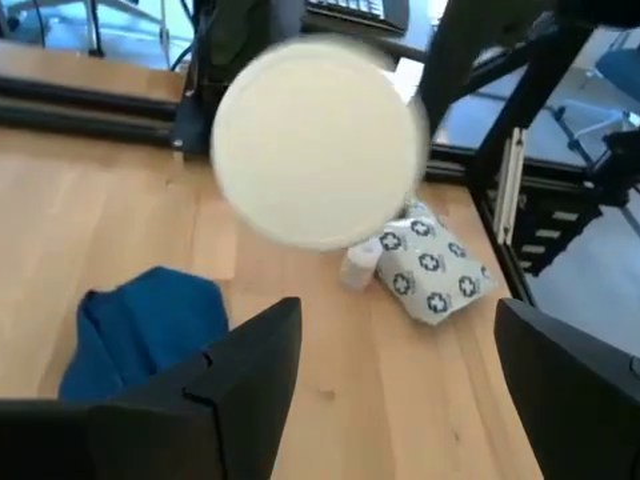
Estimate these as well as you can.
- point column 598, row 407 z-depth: 0.06m
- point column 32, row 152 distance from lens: 0.50m
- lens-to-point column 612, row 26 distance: 0.15m
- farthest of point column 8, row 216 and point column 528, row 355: point column 8, row 216
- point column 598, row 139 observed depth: 2.73m
